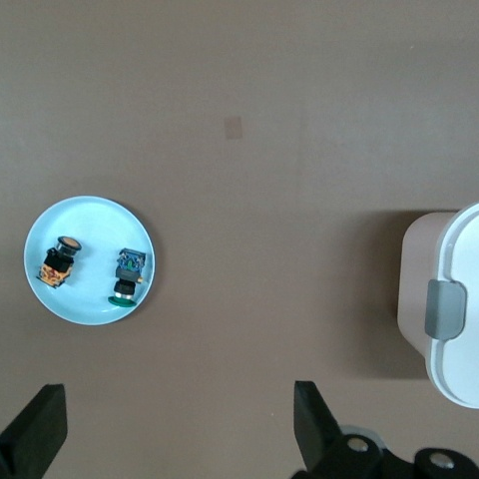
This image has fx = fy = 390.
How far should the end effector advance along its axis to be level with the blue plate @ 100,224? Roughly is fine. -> Around 0.39 meters to go.
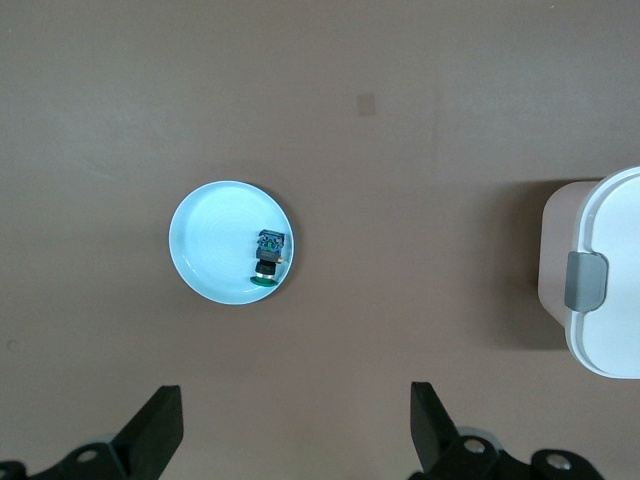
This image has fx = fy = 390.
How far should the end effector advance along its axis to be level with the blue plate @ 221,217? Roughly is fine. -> Around 0.42 meters to go.
